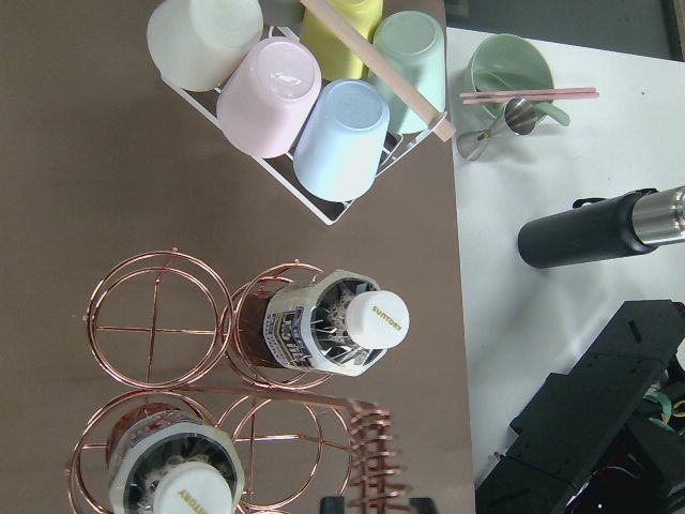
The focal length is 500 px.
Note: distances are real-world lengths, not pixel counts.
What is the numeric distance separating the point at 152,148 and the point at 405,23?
26.4 centimetres

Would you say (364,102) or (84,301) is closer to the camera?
(364,102)

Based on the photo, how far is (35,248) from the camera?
447mm

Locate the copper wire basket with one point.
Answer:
(213,353)

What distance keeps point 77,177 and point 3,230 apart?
0.078 meters

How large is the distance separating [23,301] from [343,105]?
32.8cm

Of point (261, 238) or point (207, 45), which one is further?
point (261, 238)

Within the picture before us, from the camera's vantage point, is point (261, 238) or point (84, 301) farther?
point (261, 238)

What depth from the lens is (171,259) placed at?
0.480 meters

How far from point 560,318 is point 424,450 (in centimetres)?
32.3

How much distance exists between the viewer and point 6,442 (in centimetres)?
42.3

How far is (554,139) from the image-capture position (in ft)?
2.488

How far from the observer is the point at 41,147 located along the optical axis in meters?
0.457

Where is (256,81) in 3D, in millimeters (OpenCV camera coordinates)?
(-62, -127, 356)

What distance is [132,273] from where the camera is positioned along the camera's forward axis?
46.0 centimetres

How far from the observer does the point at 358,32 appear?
1.217 ft

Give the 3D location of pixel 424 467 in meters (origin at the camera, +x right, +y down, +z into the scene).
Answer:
(0.087, 0.221, 0.530)

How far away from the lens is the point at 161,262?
47.7 cm
